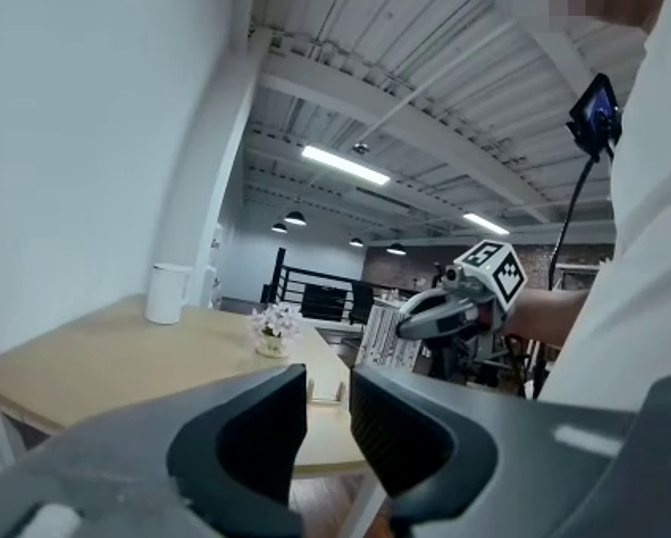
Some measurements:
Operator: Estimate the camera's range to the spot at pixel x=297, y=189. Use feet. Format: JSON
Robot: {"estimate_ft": 14.5}
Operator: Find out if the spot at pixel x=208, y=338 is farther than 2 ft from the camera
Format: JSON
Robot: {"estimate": true}
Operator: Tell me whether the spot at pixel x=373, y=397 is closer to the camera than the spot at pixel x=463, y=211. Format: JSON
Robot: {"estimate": true}
